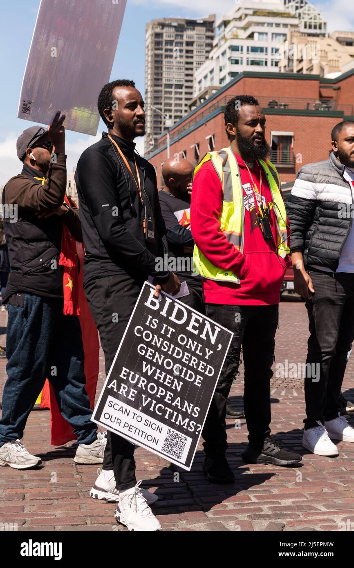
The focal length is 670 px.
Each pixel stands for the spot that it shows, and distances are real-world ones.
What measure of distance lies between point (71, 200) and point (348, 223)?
202 centimetres

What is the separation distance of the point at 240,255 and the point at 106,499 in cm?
164

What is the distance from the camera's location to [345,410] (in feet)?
18.6

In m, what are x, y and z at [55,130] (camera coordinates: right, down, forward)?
(-0.72, -0.92, 3.98)

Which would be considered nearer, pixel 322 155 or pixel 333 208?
pixel 333 208

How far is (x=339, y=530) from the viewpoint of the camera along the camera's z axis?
11.0 feet

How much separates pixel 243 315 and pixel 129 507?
1428mm

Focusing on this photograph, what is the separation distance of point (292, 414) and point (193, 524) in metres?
2.84

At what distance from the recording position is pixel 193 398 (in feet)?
12.2

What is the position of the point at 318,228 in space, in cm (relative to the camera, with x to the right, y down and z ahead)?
(105, -41, 495)

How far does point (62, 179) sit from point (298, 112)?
45283 mm

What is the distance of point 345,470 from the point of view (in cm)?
443

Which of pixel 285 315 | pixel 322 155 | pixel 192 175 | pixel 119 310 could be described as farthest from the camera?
pixel 322 155

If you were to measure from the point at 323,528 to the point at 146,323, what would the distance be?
4.50 feet

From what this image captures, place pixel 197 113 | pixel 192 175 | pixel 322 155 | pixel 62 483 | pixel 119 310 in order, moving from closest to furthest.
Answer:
pixel 119 310 < pixel 62 483 < pixel 192 175 < pixel 322 155 < pixel 197 113

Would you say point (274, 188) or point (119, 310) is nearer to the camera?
point (119, 310)

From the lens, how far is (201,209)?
13.6 feet

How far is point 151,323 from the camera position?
11.7ft

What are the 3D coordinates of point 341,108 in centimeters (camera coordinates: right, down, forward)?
(1325, -1407, 5369)

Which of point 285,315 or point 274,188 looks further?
point 285,315

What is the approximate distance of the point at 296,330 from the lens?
13.5 m

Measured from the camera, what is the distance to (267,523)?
344 centimetres

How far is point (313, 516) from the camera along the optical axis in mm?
3533
